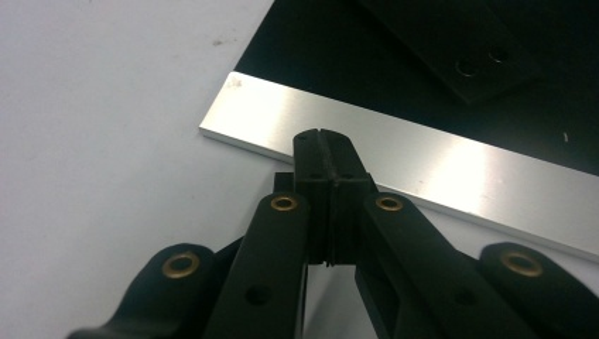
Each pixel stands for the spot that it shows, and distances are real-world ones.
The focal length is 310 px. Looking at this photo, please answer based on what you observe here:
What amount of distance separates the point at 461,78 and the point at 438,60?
0.46 inches

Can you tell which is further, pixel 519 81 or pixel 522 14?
pixel 522 14

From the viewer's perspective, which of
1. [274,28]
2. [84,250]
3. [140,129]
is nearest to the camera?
[84,250]

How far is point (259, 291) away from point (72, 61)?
142 mm

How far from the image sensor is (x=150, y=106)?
0.409 feet

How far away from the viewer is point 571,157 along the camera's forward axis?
0.113 meters

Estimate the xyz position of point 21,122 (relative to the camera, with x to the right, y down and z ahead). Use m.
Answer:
(-0.110, -0.019, 0.121)

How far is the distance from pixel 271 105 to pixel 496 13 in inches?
4.65

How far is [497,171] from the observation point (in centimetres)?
10.0

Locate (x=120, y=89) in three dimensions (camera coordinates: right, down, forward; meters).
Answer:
(-0.075, -0.034, 0.128)

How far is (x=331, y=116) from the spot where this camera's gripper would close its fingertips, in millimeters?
17

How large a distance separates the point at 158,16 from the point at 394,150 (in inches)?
5.07

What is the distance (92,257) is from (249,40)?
0.354ft

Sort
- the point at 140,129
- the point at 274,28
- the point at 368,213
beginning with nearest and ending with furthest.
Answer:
the point at 368,213, the point at 140,129, the point at 274,28

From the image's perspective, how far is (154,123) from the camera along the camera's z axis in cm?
12.1

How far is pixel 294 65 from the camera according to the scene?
0.132 m

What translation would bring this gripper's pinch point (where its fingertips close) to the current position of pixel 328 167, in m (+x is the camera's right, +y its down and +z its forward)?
(0.003, 0.004, -0.023)

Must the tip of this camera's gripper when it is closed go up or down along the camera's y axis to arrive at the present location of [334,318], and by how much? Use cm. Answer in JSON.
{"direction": "down", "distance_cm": 4.9}

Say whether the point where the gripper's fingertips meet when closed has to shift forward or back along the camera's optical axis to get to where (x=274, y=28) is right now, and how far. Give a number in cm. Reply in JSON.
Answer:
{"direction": "forward", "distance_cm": 3.3}

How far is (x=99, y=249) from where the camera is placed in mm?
100

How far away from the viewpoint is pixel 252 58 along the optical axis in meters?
0.134

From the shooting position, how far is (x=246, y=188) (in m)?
0.110

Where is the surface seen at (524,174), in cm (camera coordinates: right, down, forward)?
(7.4, 0.2, 10.0)

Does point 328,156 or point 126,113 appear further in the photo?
point 126,113

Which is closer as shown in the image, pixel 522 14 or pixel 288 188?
pixel 288 188

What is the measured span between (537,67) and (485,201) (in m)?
0.069

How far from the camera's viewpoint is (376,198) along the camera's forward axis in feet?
0.253
